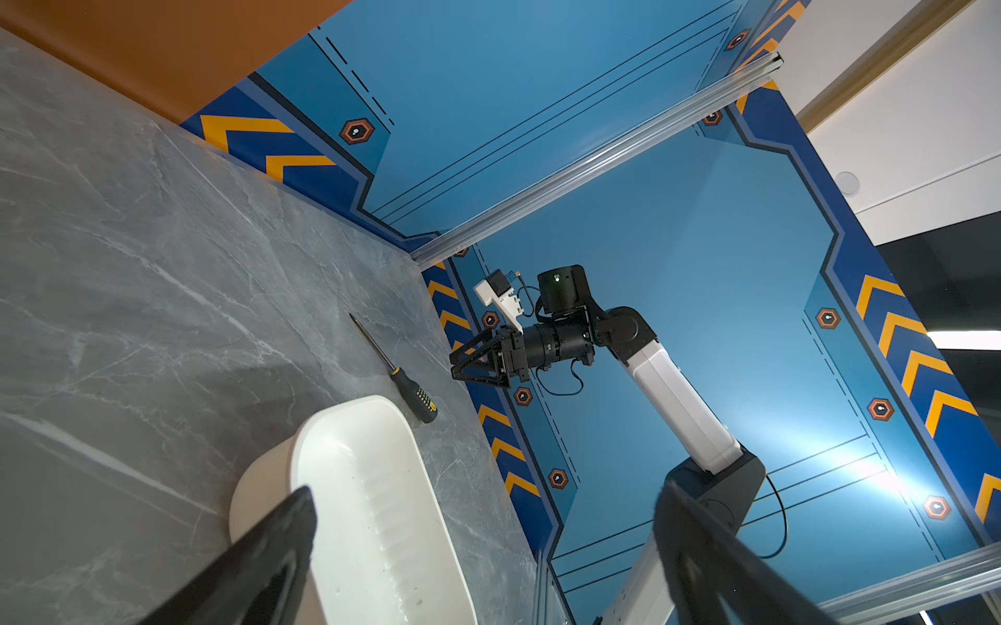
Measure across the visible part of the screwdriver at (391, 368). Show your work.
Real size ≈ 18.8 cm
Edge pixels: (349, 315), (433, 420)
Size in pixels = √((433 − 349)² + (420 − 315)²) = 134 px
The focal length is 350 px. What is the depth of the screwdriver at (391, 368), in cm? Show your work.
Distance = focal length × real size ÷ size in pixels = 350 × 18.8 ÷ 134 = 49.1 cm
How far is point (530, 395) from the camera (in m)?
0.872
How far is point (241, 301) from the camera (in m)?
0.313
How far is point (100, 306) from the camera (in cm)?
21.2
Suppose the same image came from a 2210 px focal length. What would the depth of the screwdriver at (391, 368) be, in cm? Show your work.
Distance = focal length × real size ÷ size in pixels = 2210 × 18.8 ÷ 134 = 310.1 cm
